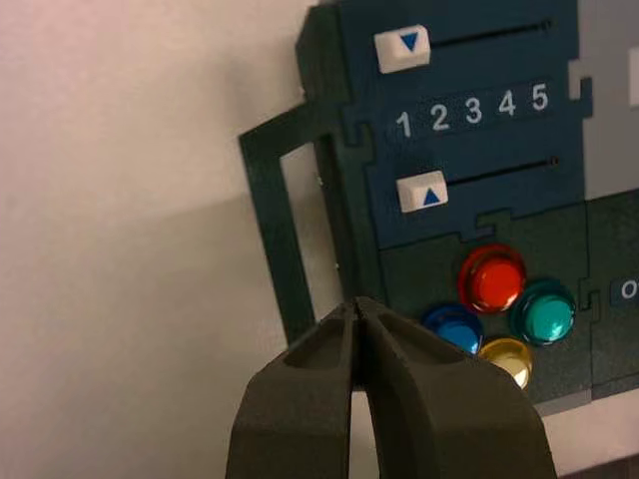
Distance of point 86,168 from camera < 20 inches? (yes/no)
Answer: Yes
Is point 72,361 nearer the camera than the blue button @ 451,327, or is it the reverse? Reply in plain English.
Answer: The blue button @ 451,327, by the look of it.
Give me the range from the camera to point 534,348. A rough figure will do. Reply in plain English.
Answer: Around 8 inches.
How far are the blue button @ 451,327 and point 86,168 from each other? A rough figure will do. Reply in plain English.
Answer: The distance is about 8 inches.
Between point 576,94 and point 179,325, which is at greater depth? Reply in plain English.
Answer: Point 179,325 is the more distant one.
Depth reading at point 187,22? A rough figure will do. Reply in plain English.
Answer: Point 187,22 sits about 9 inches away.
